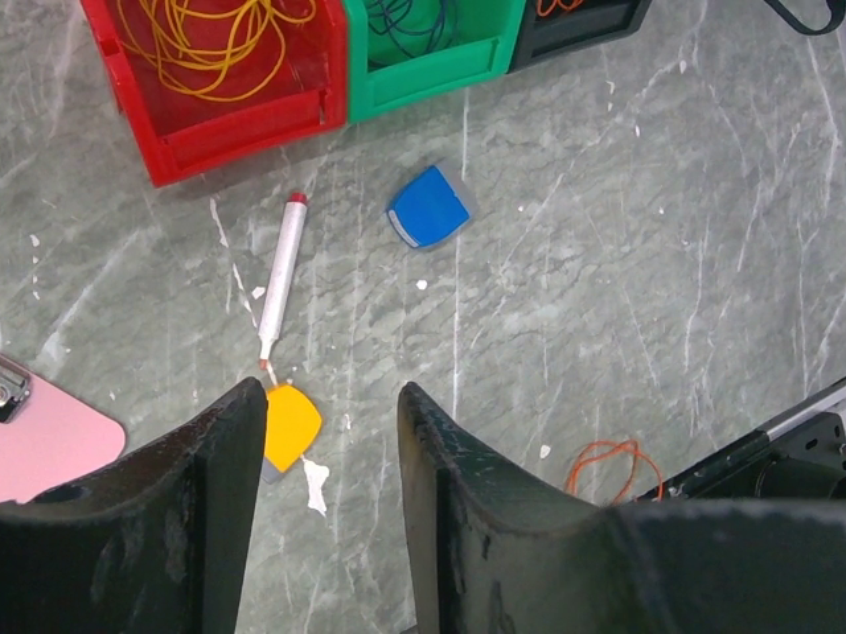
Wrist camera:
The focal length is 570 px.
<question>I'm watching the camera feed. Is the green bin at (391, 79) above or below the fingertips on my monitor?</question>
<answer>Above.</answer>
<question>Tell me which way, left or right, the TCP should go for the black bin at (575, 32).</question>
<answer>Right.</answer>
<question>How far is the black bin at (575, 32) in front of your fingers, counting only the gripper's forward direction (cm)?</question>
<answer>31.7 centimetres.</answer>
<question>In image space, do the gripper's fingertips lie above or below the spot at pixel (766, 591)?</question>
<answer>Above.</answer>
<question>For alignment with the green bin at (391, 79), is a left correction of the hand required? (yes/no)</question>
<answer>No.</answer>
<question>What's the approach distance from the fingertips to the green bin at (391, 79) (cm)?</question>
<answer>24.2 centimetres.</answer>
